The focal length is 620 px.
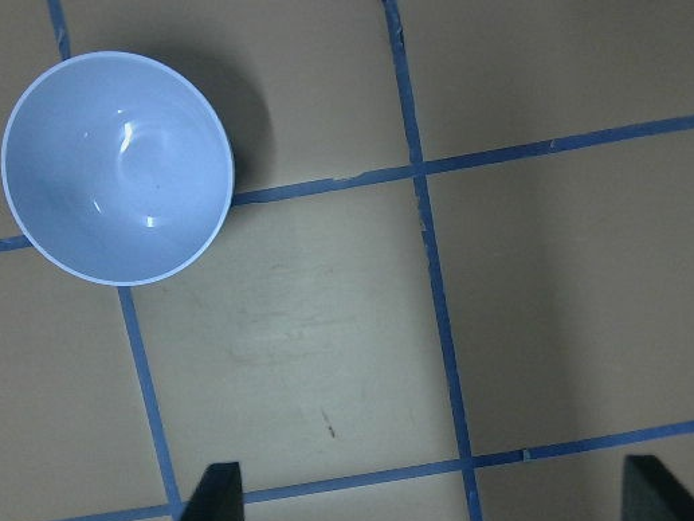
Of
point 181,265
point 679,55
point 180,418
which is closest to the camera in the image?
point 181,265

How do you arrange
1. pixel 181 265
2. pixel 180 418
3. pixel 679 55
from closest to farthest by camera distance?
pixel 181 265
pixel 679 55
pixel 180 418

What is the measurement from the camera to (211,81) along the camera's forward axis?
1.520 feet

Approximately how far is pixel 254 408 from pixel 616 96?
1.204 feet

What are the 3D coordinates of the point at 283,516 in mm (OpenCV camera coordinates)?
(-51, 210, 518)

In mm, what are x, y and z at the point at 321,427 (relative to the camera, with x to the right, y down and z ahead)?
(-20, 134, 503)

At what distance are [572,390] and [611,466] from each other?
7.3cm

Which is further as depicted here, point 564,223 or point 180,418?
point 180,418

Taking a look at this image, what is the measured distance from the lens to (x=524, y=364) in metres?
0.484

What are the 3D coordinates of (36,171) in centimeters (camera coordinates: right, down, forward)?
(-21.0, -6.1, 43.2)

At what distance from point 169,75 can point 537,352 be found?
33.3 centimetres

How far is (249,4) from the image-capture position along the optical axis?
452mm

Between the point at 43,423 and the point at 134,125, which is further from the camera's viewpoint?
the point at 43,423

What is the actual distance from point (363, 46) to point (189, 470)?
14.22 inches

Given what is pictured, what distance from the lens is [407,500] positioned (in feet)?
1.670

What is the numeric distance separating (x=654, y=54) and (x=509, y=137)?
0.120 metres

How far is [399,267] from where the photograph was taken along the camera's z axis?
478 millimetres

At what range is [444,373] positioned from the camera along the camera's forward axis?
490 millimetres

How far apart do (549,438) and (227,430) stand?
0.258 m

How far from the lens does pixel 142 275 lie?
0.423 meters

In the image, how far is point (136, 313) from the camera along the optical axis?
0.496 m

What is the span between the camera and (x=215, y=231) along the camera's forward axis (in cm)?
40.7

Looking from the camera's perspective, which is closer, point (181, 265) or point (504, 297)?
point (181, 265)
